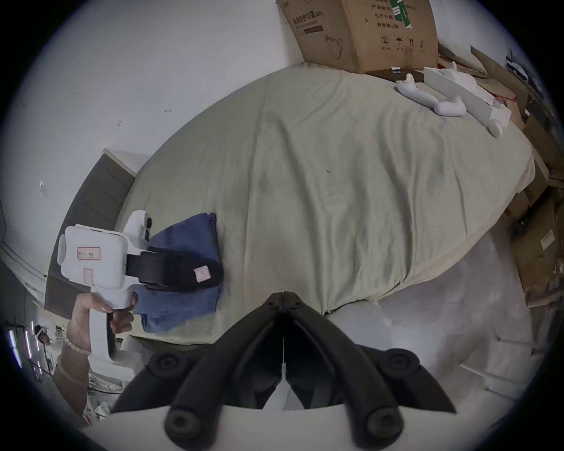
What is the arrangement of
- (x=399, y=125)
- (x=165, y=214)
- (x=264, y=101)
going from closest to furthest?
1. (x=399, y=125)
2. (x=165, y=214)
3. (x=264, y=101)

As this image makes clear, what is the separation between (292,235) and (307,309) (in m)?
0.14

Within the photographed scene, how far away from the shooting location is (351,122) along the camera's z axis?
0.890 feet

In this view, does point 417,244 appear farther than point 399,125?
No

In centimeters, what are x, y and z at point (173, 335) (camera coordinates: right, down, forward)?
(-19.4, 19.6, 21.4)

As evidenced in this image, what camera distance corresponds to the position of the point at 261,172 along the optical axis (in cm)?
29.1

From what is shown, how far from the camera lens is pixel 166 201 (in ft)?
1.34

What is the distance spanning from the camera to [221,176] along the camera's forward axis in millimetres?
338

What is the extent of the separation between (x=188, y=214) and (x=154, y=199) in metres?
0.28

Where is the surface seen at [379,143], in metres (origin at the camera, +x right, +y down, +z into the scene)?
(0.162, -0.138, 0.225)

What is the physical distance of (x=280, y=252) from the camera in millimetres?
209

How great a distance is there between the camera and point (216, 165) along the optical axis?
1.219ft

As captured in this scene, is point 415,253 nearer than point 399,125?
Yes

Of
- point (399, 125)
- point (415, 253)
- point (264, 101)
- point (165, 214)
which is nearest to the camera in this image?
point (415, 253)

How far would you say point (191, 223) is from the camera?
0.808ft

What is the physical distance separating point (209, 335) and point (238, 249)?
0.14 meters

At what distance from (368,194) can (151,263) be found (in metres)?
0.28

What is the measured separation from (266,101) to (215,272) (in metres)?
0.56

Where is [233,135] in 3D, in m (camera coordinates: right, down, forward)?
(-0.135, -0.253, 0.414)

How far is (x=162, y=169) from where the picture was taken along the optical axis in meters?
0.58

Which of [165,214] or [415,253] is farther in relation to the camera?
[165,214]

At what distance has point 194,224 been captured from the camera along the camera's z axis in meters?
0.25

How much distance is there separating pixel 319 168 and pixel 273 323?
0.23 meters
